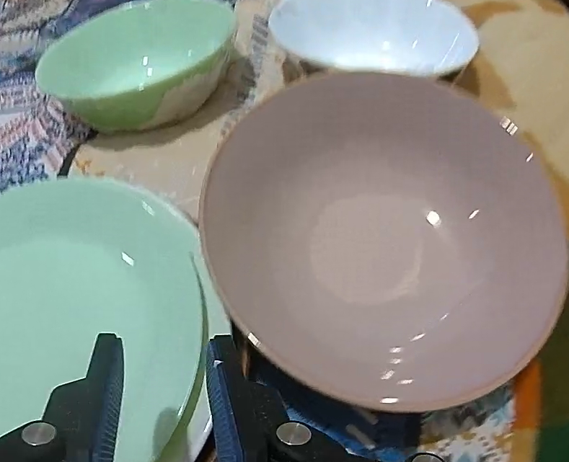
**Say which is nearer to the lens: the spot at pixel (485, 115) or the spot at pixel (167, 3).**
It's the spot at pixel (485, 115).

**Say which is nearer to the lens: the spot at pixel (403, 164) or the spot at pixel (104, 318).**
It's the spot at pixel (104, 318).

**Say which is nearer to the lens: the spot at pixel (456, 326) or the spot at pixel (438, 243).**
It's the spot at pixel (456, 326).

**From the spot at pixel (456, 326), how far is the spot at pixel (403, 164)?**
My estimate is 3.3 inches.

